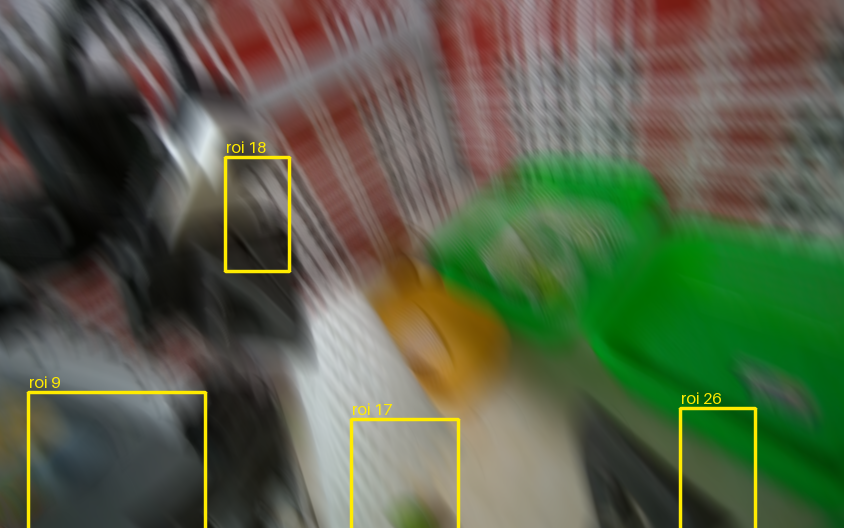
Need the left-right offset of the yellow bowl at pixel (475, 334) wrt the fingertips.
About 8.5 centimeters to the right.

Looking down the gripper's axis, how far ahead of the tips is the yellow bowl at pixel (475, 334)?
The yellow bowl at pixel (475, 334): 34.5 centimeters.

